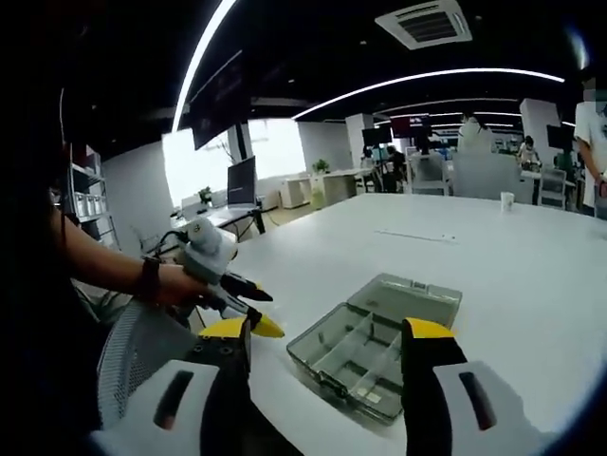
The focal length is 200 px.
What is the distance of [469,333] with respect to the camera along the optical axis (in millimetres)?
203

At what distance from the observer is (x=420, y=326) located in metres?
0.078

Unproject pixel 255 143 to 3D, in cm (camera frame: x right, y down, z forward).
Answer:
(-163.1, -221.6, 463.5)

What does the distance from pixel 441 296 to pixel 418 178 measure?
211.1cm

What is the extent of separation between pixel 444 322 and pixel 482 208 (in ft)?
2.526

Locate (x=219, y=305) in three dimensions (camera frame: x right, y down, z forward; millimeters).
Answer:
(-132, 100, 229)

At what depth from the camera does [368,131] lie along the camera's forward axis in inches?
147.07

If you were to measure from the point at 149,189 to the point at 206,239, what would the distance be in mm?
4484

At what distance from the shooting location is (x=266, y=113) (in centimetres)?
468.3

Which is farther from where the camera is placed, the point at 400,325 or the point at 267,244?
the point at 267,244

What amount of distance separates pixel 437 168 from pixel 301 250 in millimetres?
1948

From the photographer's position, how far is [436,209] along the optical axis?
0.776m

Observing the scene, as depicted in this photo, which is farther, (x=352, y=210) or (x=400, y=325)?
(x=352, y=210)

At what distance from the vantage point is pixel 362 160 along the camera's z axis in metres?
4.494

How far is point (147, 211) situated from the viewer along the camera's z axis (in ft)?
9.911

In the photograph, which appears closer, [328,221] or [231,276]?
[231,276]

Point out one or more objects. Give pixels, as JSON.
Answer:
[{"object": "paper cup", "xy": [506, 200]}, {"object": "mesh chair", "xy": [133, 351]}]

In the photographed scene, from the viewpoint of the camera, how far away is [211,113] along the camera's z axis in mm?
784
